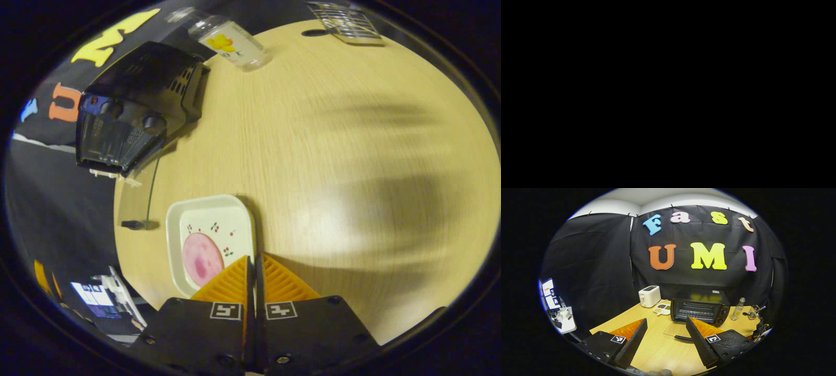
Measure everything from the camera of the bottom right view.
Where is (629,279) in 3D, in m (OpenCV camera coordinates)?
(-0.424, -0.058, 0.861)

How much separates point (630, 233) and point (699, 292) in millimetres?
1041

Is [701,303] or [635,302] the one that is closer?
[701,303]

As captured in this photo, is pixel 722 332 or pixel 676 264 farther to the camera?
pixel 676 264

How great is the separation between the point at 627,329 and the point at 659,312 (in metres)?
0.526

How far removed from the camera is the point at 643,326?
0.399 ft

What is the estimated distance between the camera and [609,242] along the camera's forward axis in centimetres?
58.7

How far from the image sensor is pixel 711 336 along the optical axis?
0.221 feet

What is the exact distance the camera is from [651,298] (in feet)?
2.173

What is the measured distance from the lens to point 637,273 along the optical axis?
3.043 ft

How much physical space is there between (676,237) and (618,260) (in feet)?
2.107

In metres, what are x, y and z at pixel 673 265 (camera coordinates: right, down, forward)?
(0.057, -0.207, 0.794)

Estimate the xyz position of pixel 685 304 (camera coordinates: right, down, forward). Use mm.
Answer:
(138, 182, 608)

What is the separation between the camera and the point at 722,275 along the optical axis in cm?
63.6

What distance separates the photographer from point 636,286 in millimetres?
974

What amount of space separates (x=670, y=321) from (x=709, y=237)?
887mm

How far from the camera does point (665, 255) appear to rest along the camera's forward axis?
0.794 meters

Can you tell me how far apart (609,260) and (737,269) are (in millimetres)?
1218

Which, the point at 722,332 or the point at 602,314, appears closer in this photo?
the point at 722,332

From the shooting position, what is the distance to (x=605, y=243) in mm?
554

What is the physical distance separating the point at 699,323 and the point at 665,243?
2.816 feet

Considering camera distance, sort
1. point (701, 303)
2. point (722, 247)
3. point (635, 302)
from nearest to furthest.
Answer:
point (701, 303)
point (722, 247)
point (635, 302)

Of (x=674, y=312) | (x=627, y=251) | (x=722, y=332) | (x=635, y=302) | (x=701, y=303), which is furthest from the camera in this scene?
(x=635, y=302)
